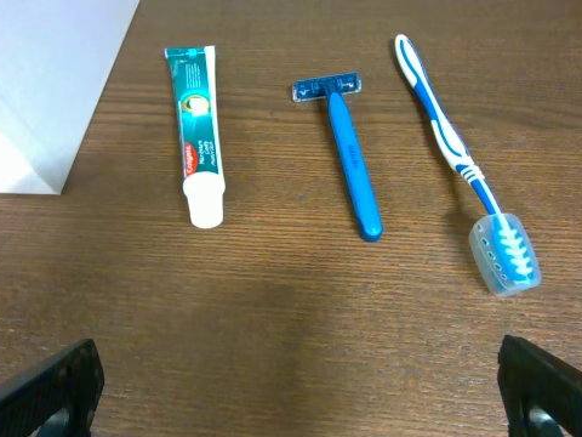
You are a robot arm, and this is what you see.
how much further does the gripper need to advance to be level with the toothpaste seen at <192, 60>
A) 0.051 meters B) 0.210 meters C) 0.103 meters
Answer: B
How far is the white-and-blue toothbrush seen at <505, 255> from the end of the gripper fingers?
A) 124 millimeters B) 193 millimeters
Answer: A
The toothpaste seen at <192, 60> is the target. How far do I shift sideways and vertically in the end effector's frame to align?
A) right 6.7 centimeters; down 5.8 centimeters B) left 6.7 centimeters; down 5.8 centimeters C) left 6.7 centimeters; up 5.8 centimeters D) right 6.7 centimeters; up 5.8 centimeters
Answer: C
